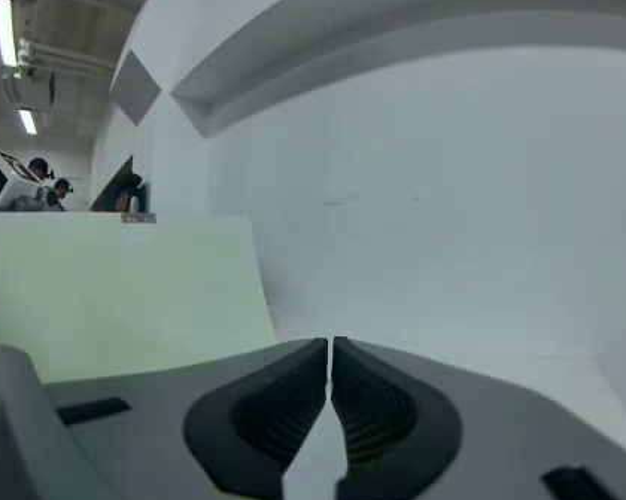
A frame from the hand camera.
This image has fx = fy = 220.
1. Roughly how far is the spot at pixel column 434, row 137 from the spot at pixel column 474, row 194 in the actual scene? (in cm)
12.4cm.
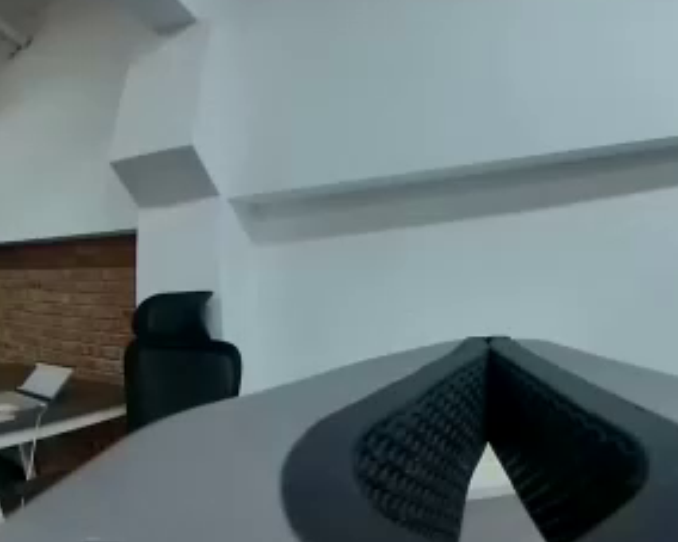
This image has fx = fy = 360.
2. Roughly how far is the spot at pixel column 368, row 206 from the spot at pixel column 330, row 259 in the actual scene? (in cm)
23.1cm.
